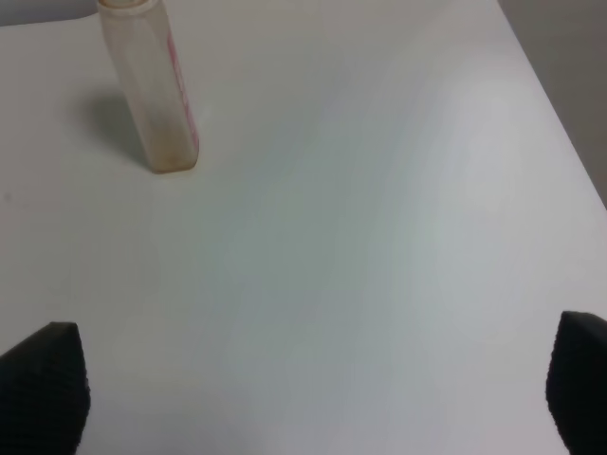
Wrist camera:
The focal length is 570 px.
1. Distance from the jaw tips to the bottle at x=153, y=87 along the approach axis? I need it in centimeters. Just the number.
30.3
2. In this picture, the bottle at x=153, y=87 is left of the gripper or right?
left
